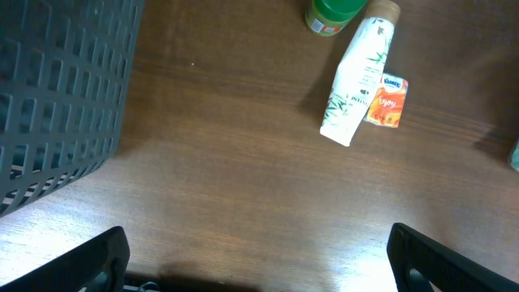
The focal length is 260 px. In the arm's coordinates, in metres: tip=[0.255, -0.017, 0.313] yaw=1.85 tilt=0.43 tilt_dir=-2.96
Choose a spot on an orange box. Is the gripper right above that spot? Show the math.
Orange box: at (384, 113)
Going straight down, the gripper lands at: (251, 162)
Error right in the picture: about 0.202 m
Error up in the picture: about 0.078 m
Picture right, in the arm's axes = (cos(yaw), sin(yaw)) = (cos(1.85), sin(1.85)) = (-0.276, 0.961)
Picture up, in the arm's axes = (-sin(yaw), cos(yaw)) = (-0.961, -0.276)
Move = error right * picture right + error up * picture up = 0.202 * (-0.276, 0.961) + 0.078 * (-0.961, -0.276) = (-0.131, 0.173) m
Target = tip + move = (0.255, -0.017) + (-0.131, 0.173) = (0.124, 0.156) m
Distance to move = sqrt((-0.131)^2 + 0.173^2) = 0.217 m
Lined up (within 0.02 m)? 0.217 >= 0.02, so no
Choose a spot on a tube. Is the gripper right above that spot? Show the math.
Tube: at (362, 62)
Going straight down, the gripper lands at: (251, 162)
Error right in the picture: about 0.162 m
Error up in the picture: about 0.152 m
Picture right, in the arm's axes = (cos(yaw), sin(yaw)) = (cos(1.85), sin(1.85)) = (-0.276, 0.961)
Picture up, in the arm's axes = (-sin(yaw), cos(yaw)) = (-0.961, -0.276)
Move = error right * picture right + error up * picture up = 0.162 * (-0.276, 0.961) + 0.152 * (-0.961, -0.276) = (-0.191, 0.114) m
Target = tip + move = (0.255, -0.017) + (-0.191, 0.114) = (0.064, 0.097) m
Distance to move = sqrt((-0.191)^2 + 0.114^2) = 0.222 m
Lined up (within 0.02 m)? 0.222 >= 0.02, so no
